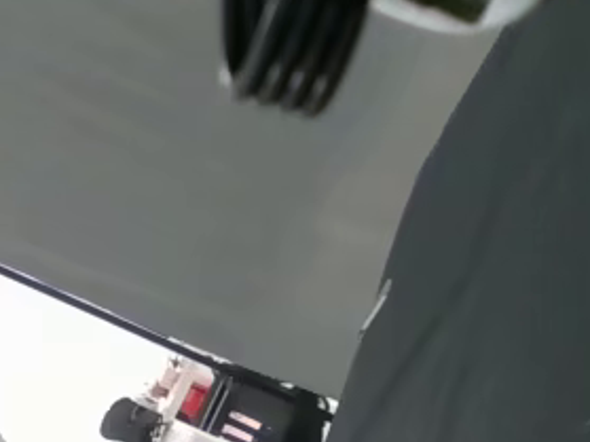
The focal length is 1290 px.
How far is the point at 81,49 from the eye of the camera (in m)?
1.66

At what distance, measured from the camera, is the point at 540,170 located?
0.55m

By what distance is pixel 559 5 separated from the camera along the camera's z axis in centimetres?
70.4

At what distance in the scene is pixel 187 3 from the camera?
1524 mm

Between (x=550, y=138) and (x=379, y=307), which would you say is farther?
(x=379, y=307)

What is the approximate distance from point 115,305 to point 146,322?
0.06m

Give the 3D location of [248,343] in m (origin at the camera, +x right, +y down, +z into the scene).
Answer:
(-0.079, 0.207, 2.174)

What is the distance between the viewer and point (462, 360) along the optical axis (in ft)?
1.73

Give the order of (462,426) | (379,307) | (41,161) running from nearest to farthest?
(462,426), (379,307), (41,161)

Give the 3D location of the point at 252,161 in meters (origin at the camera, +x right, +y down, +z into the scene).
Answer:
(-0.056, -0.079, 1.747)

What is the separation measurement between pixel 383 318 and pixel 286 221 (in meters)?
1.06

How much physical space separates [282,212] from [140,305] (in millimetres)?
450

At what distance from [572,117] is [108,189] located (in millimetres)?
1431

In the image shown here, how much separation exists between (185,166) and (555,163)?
1.30 metres

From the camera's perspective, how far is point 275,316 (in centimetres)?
207.1

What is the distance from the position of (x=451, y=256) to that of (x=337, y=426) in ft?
0.53

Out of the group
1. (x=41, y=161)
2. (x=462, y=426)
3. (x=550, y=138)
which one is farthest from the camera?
(x=41, y=161)

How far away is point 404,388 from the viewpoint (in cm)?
62.1

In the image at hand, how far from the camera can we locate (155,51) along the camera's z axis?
1621 mm

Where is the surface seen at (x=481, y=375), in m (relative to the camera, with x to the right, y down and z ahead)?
(0.071, 0.059, 0.484)

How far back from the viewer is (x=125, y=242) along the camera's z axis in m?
2.02

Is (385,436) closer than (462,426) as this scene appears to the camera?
No
